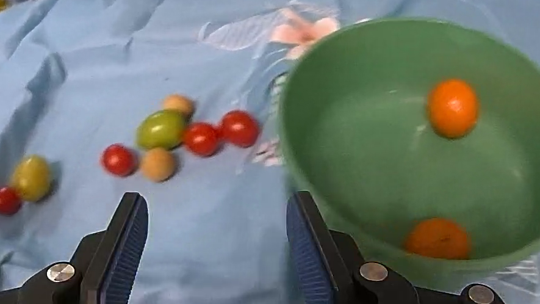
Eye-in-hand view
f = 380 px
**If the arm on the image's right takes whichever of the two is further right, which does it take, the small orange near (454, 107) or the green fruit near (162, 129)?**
The small orange

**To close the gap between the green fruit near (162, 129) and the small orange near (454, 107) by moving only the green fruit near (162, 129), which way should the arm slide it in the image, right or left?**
Right

